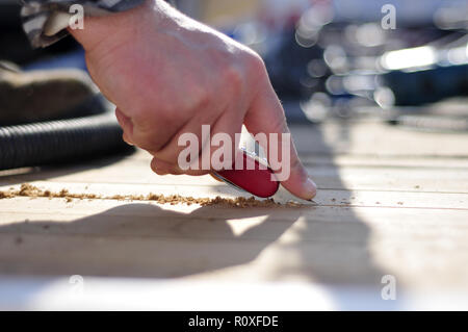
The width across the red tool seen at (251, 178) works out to 2.4 cm.
